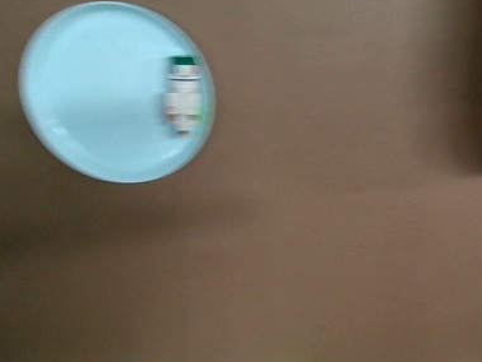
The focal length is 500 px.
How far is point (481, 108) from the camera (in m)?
0.57
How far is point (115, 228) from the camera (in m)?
0.58
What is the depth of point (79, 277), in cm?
60.1
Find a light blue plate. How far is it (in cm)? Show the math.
Pixel: (93, 74)
Opposite edges: (21, 91), (213, 91)
Span in pixels = 213 - 21 = 192 px
Real span ≈ 19.2 cm
Distance = focal length * real span / span in pixels = 500 * 19.2 / 192 = 50.0 cm
